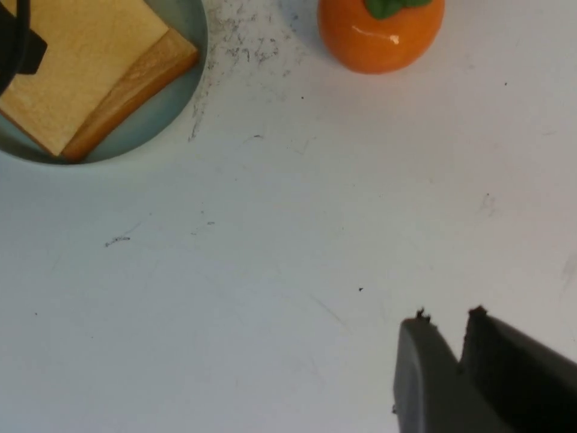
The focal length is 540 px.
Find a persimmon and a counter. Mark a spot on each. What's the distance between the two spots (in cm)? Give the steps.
Persimmon: pixel (379, 36), depth ≈ 34.8 cm
Counter: pixel (223, 271), depth ≈ 36.1 cm
Gap across the image ≈ 18.0 cm
Depth gap = 36.1 − 34.8 = 1.3 cm
Total distance = √(gap across the image² + depth gap²) = √(18.0² + 1.3²) = 18.0 cm
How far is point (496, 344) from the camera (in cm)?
9.6
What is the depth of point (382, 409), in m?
0.338
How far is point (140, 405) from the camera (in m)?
0.340
